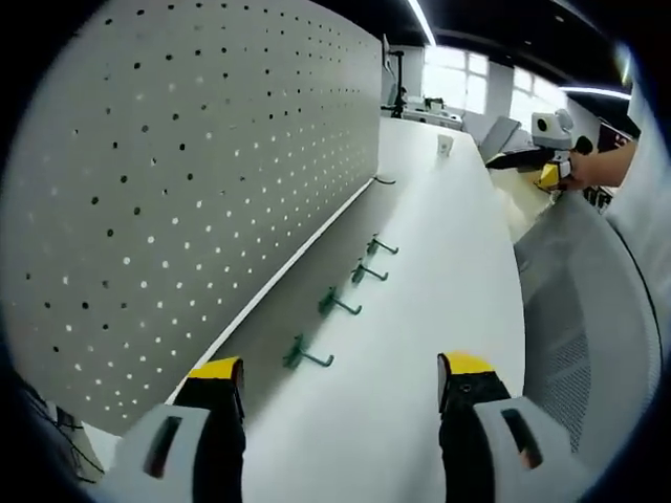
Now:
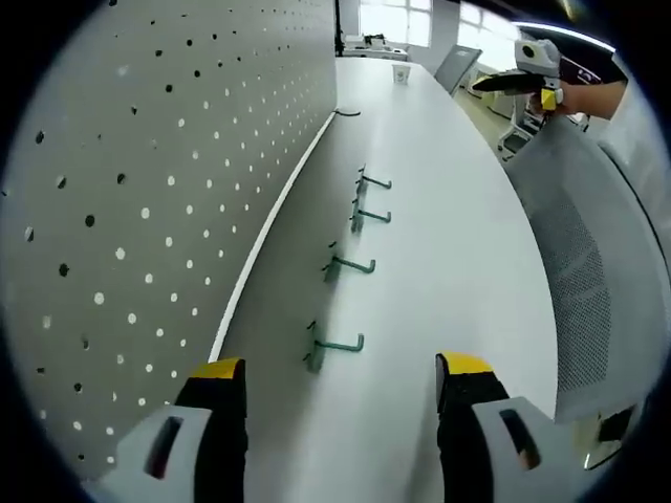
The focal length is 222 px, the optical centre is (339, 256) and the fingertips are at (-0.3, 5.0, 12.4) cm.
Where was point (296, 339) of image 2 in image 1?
[283, 342]
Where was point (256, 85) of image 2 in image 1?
[287, 141]
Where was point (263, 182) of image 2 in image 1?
[282, 239]
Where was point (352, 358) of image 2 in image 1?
[321, 370]
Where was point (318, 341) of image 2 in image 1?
[299, 350]
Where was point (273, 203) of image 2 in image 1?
[287, 259]
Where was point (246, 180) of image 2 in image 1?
[267, 235]
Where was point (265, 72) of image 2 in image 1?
[300, 131]
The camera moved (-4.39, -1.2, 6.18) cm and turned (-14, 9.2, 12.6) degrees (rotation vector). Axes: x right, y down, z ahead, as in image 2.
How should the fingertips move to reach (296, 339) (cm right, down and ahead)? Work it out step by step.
In image 1: (283, 342)
Lens distortion: too large to triangulate
Depth by eye ≈ 17.4 cm
Right of the camera ≈ -3.6 cm
Down from the camera ≈ 6.9 cm
From the fingertips = (right, down, depth) - fingertips = (-3.6, 6.9, 17.4) - (-0.3, 5.0, 12.4) = (-3.3, 1.9, 5.0) cm
Would closing now pinch that exact spot? no
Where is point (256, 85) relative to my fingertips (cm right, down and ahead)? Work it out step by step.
In image 1: (287, 141)
Lens distortion: too large to triangulate
Depth by eye ≈ 14.5 cm
Right of the camera ≈ -7.5 cm
Down from the camera ≈ -15.4 cm
From the fingertips = (right, down, depth) - fingertips = (-7.5, -15.4, 14.5) - (-0.3, 5.0, 12.4) = (-7.2, -20.4, 2.1) cm
Would closing now pinch that exact spot? no
